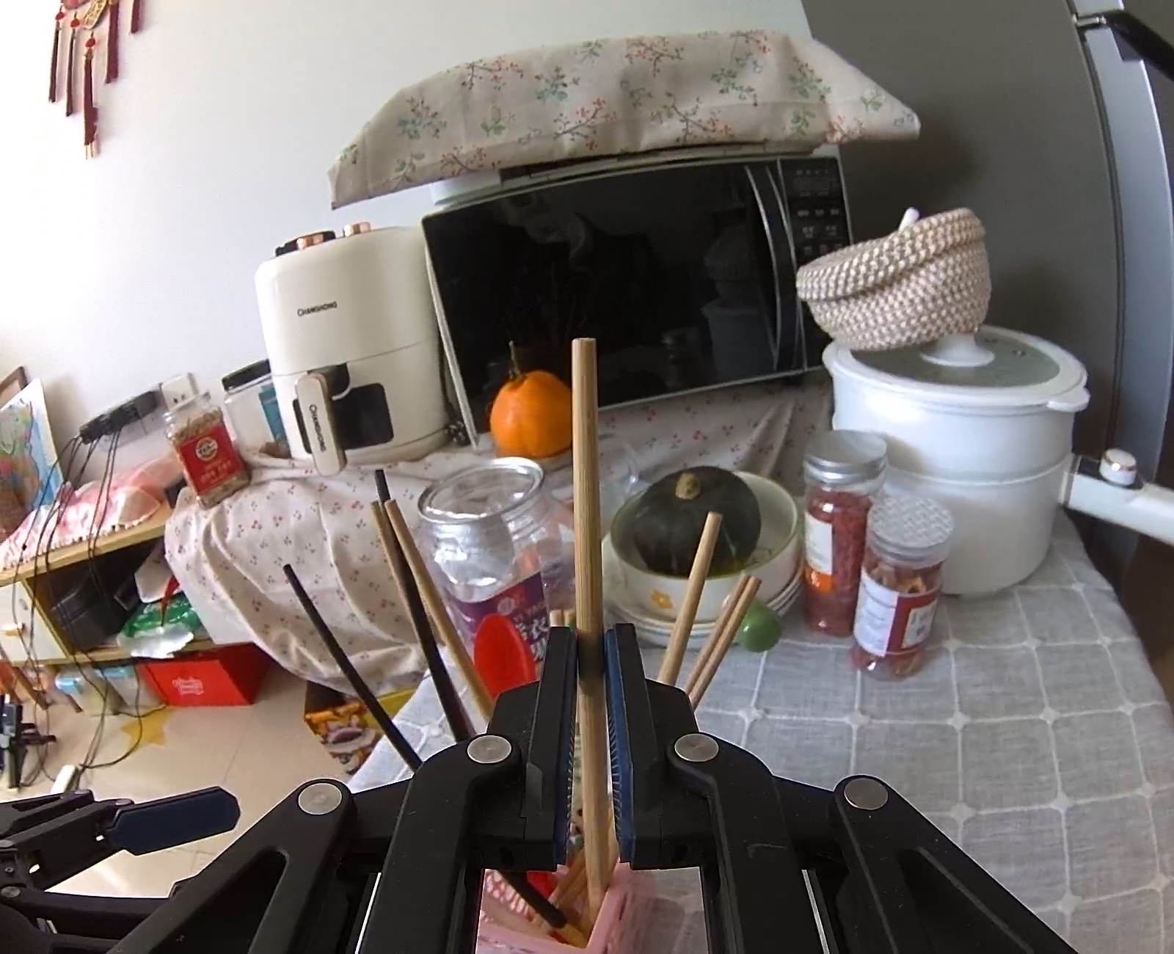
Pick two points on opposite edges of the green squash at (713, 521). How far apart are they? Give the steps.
Actual span ≈ 10.0 cm
Endpoints: (630, 523), (760, 520)
Apparent span = √((760 − 630)² + (523 − 520)²) = 130 px
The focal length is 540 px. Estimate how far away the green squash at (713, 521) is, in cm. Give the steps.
Distance from the camera = focal length × actual span / apparent span = 540 × 10.0 / 130 = 41.5 cm
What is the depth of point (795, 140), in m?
0.440
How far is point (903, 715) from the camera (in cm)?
29.6
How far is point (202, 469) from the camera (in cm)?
60.3
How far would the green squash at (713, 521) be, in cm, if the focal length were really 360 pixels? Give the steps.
Distance from the camera = focal length × actual span / apparent span = 360 × 10.0 / 130 = 27.7 cm
